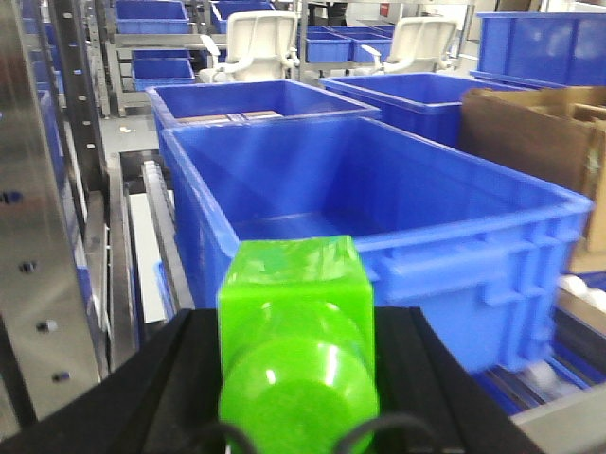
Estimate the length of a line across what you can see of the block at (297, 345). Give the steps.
Physical size: about 3.2 cm
Opposite edges: (220, 350), (374, 342)
Size in the image = sqrt((374 - 220)^2 + (350 - 342)^2) = 154 px
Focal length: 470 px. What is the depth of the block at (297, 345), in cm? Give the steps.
Distance from the camera = focal length * physical size / size in the image = 470 * 3.2 / 154 = 9.8 cm
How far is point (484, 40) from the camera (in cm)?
129.8
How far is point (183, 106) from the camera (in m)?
1.099
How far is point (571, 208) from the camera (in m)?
0.391
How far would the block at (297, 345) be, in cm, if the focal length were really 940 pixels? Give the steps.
Distance from the camera = focal length * physical size / size in the image = 940 * 3.2 / 154 = 19.5 cm
